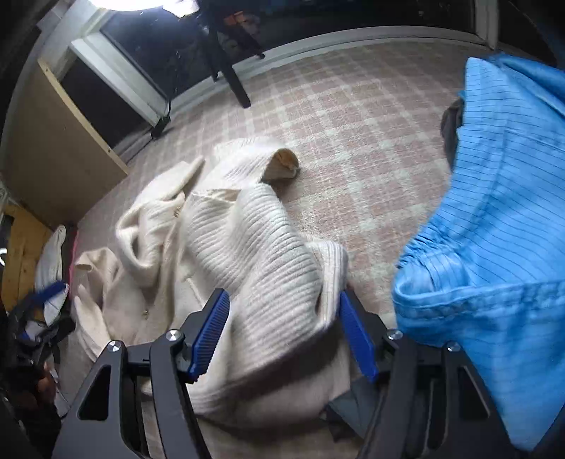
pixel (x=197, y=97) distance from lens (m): 0.406
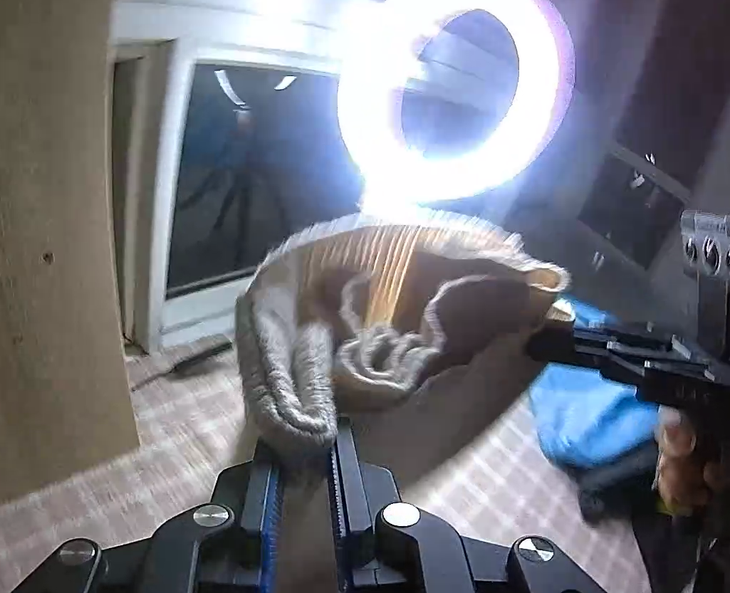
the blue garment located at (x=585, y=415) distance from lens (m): 0.495
